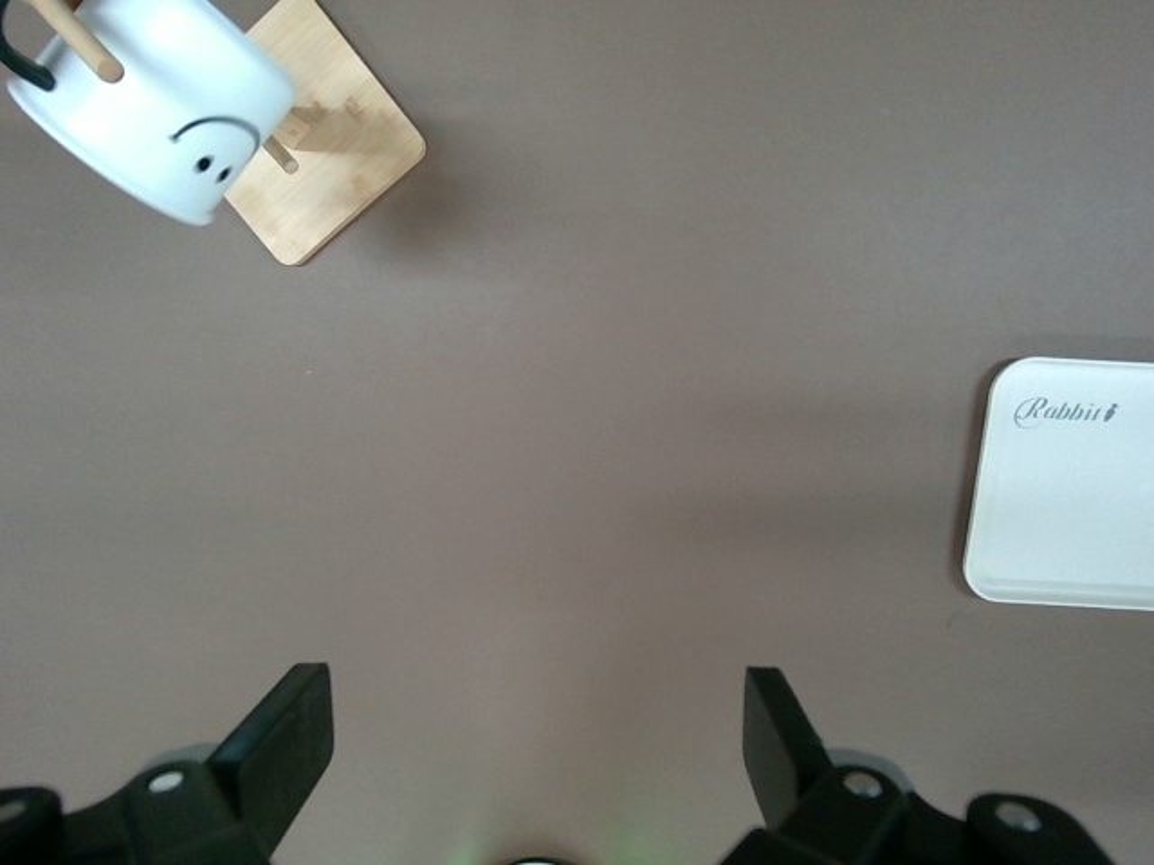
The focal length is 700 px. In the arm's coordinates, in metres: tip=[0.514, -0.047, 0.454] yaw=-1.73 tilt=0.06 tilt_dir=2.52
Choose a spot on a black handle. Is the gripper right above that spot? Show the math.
Black handle: pixel (29, 71)
Going straight down, the gripper lands at: (584, 438)
Offset right in the image ~ -0.220 m
Offset up in the image ~ 0.201 m
Image right, in the arm's axes = (cos(yaw), sin(yaw)) = (cos(-1.73), sin(-1.73)) = (-0.159, -0.987)
Image up, in the arm's axes = (-sin(yaw), cos(yaw)) = (0.987, -0.159)
Move = offset right * image right + offset up * image up = -0.220 * (-0.159, -0.987) + 0.201 * (0.987, -0.159) = (0.233, 0.185) m
Target = tip + move = (0.514, -0.047) + (0.233, 0.185) = (0.747, 0.138) m
Length of the move = sqrt(0.233**2 + 0.185**2) = 0.298 m
Lined up (within 0.02 m)? 0.298 >= 0.02, so no
